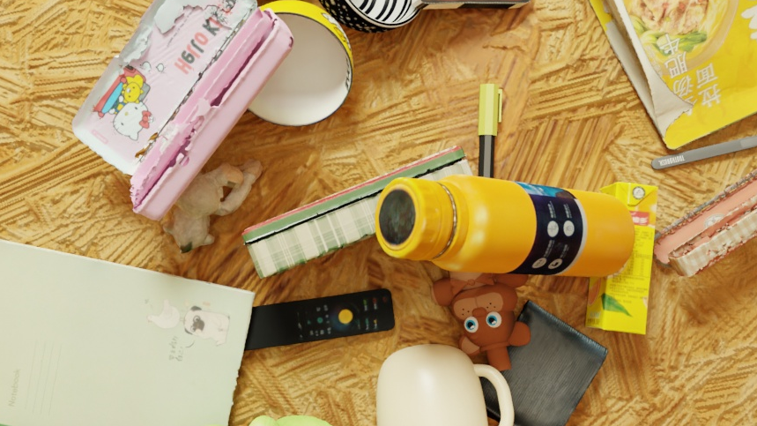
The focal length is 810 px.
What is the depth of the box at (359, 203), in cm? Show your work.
Edges: (249, 256), (471, 168)
Actual size ≈ 21.4 cm
Size in pixels = √((471 − 249)² + (256 − 168)²) = 239 px
Depth = focal length × actual size / size in pixels = 810 × 21.4 / 239 = 72.5 cm
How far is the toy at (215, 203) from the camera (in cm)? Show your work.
Edges: (252, 161), (182, 253)
Actual size ≈ 10.9 cm
Size in pixels = √((252 − 182)² + (253 − 161)²) = 116 px
Depth = focal length × actual size / size in pixels = 810 × 10.9 / 116 = 76.1 cm
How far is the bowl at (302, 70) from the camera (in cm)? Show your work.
Edges: (298, 0), (298, 126)
Actual size ≈ 11.9 cm
Size in pixels = 126 − 0 = 126 px
Depth = focal length × actual size / size in pixels = 810 × 11.9 / 126 = 76.5 cm
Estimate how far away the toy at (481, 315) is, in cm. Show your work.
Edges: (434, 283), (525, 283)
Actual size ≈ 8.3 cm
Size in pixels = 525 − 434 = 91 px
Depth = focal length × actual size / size in pixels = 810 × 8.3 / 91 = 73.9 cm
